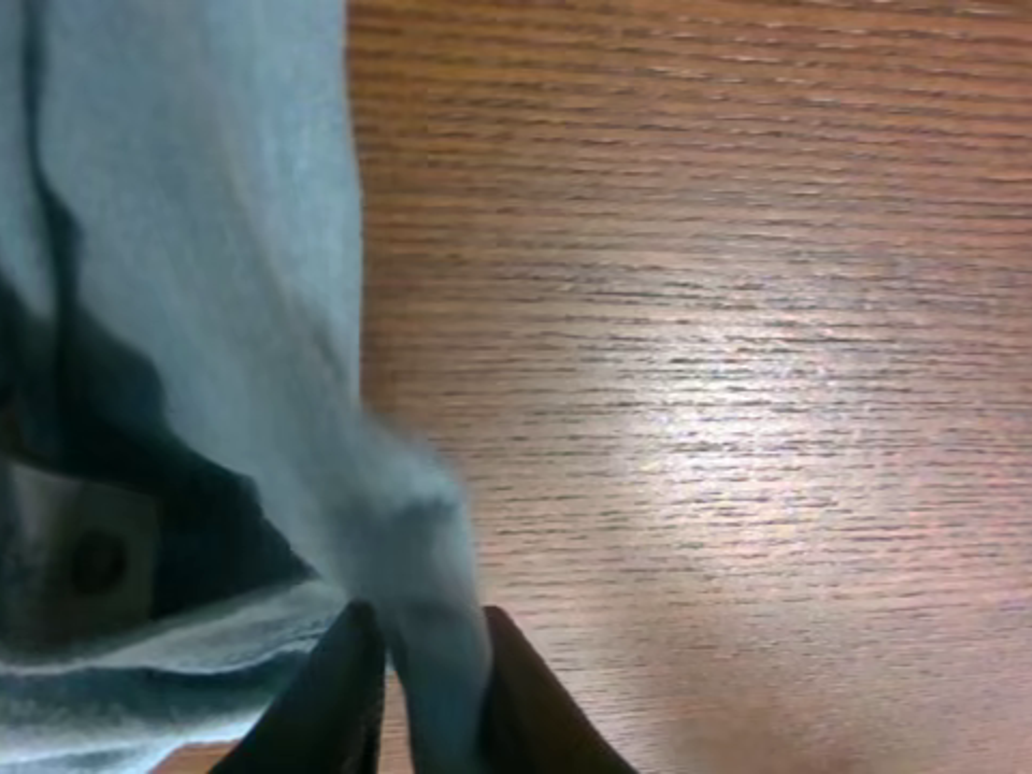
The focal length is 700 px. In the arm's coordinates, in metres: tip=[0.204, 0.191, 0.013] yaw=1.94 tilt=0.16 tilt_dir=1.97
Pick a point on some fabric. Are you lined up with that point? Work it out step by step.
Fabric: pixel (52, 205)
Spot straight below the gripper: (404, 566)
Gap right in the picture ≈ -0.042 m
Gap up in the picture ≈ 0.056 m
Picture right, in the arm's axes = (cos(yaw), sin(yaw)) = (cos(1.94), sin(1.94)) = (-0.361, 0.933)
Picture up, in the arm's axes = (-sin(yaw), cos(yaw)) = (-0.933, -0.361)
Move = gap right × picture right + gap up × picture up = -0.042 × (-0.361, 0.933) + 0.056 × (-0.933, -0.361) = (-0.037, -0.059) m
Target = tip + move = (0.204, 0.191) + (-0.037, -0.059) = (0.167, 0.132) m
Distance to move = √((-0.037)² + (-0.059)²) = 0.070 m
Lined up (within 0.02 m)? 0.070 ≥ 0.02, so no
